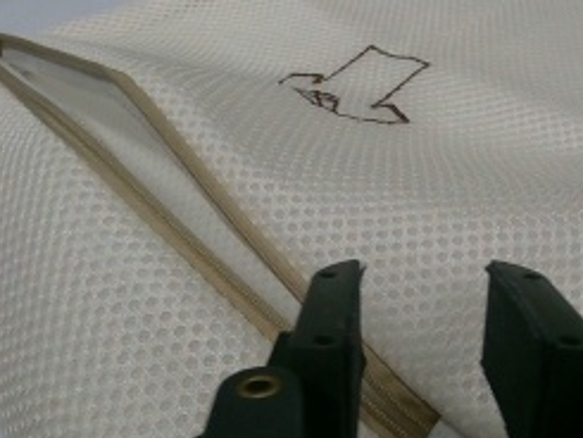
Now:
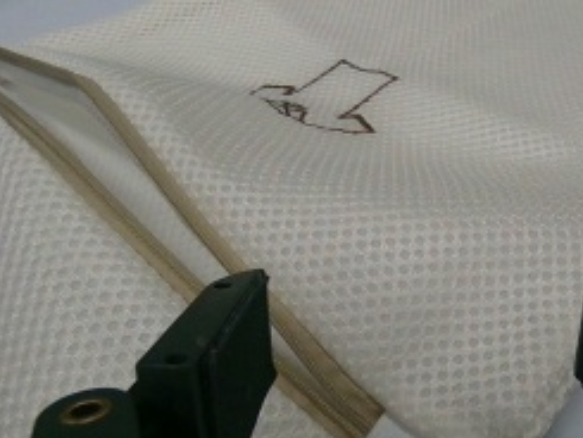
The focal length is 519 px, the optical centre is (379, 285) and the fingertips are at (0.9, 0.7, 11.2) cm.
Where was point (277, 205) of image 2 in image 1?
[323, 204]
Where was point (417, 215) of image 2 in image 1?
[468, 213]
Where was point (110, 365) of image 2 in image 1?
[161, 375]
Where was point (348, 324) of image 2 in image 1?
[401, 328]
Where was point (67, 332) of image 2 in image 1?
[116, 340]
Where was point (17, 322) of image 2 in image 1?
[64, 330]
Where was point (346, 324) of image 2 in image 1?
[399, 328]
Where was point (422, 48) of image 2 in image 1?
[452, 32]
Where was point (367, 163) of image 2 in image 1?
[407, 156]
